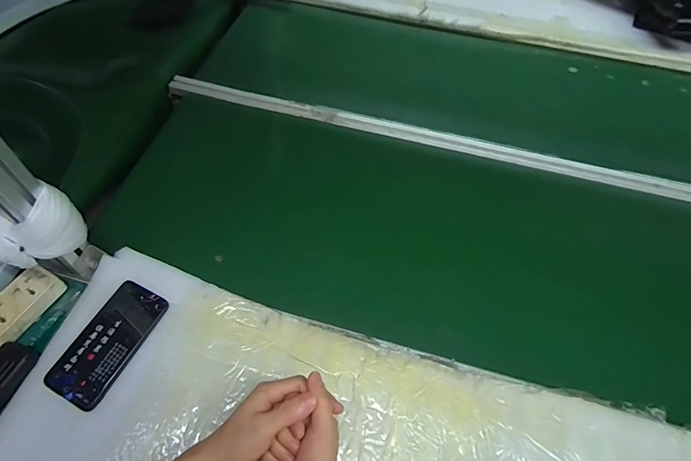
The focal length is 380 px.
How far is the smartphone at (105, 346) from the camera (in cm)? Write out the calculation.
Edges: (145, 289), (65, 399)
True span across the line of sight ≈ 17.6 cm
Span in the image = sqrt((145 - 65)^2 + (399 - 289)^2) = 136 px
Distance from the camera = focal length * true span / span in the image = 380 * 17.6 / 136 = 49.2 cm
